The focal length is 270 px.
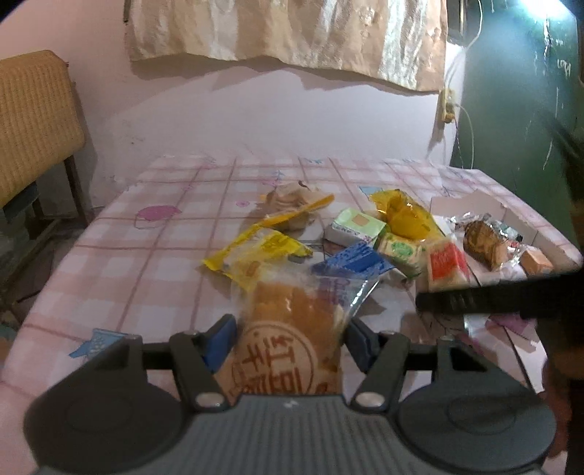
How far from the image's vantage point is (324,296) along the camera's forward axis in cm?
12.5

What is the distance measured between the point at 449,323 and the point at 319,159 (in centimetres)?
43.5

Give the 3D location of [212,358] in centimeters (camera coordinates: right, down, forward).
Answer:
(-3.1, 4.1, 9.8)

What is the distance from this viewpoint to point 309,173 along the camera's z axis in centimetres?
47.5

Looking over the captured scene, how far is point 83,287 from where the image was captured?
211 mm

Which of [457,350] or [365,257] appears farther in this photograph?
[365,257]

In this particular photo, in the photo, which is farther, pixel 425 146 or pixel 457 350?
pixel 425 146

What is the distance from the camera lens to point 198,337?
0.099 m

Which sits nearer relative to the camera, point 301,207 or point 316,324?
point 316,324

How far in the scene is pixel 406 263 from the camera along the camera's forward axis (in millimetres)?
249

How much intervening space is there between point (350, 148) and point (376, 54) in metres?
0.415

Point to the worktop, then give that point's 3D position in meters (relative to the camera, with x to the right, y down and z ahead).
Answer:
(146, 256), at (-0.156, 0.001, 0.261)

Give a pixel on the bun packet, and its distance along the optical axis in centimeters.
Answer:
(292, 329), 11.0 centimeters

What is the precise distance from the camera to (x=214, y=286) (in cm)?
23.7

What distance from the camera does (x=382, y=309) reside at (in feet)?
0.742

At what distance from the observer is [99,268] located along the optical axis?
9.30 inches

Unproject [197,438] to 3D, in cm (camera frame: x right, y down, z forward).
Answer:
(-2.0, 3.8, 4.4)

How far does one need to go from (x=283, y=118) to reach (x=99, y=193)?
2.762 feet

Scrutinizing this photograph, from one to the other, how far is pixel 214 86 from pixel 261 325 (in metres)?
0.980
